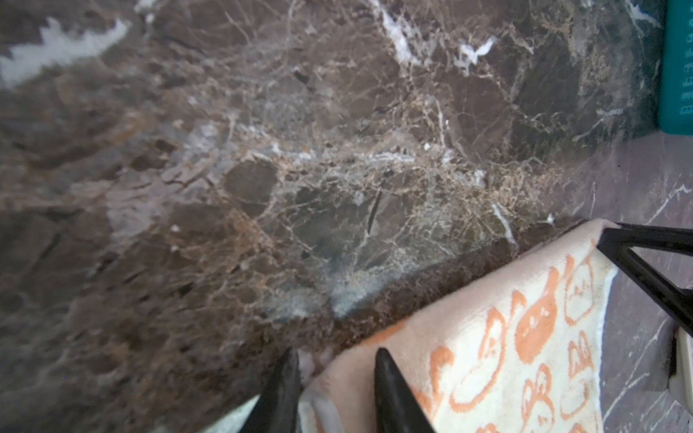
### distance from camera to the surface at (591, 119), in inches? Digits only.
7.6

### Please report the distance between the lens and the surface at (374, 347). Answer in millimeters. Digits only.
97

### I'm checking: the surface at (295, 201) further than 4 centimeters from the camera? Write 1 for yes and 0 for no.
1

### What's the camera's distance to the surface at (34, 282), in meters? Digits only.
0.060

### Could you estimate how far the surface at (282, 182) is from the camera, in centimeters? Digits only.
8.8

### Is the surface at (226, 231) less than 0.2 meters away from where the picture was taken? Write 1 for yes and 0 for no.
1

